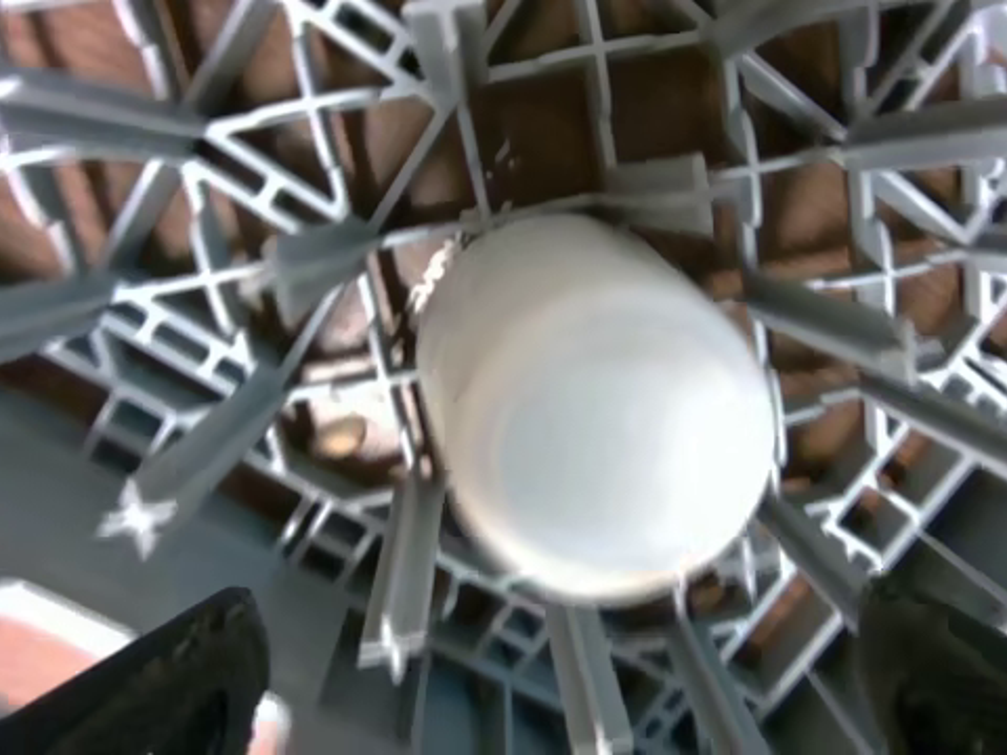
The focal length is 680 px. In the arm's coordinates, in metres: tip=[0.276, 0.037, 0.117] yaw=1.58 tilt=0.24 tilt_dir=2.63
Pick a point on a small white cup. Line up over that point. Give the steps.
Small white cup: at (596, 410)
Spot straight below the gripper: (530, 552)
Error right in the image: about 0.011 m
Error up in the image: about 0.024 m
Image right, in the arm's axes = (cos(yaw), sin(yaw)) = (cos(1.58), sin(1.58)) = (-0.009, 1.000)
Image up, in the arm's axes = (-sin(yaw), cos(yaw)) = (-1.000, -0.009)
Move = error right * image right + error up * image up = 0.011 * (-0.009, 1.000) + 0.024 * (-1.000, -0.009) = (-0.024, 0.011) m
Target = tip + move = (0.276, 0.037) + (-0.024, 0.011) = (0.252, 0.048) m
Distance to move = sqrt((-0.024)^2 + 0.011^2) = 0.026 m
Lined up already (within 0.02 m)? 0.026 >= 0.02, so no
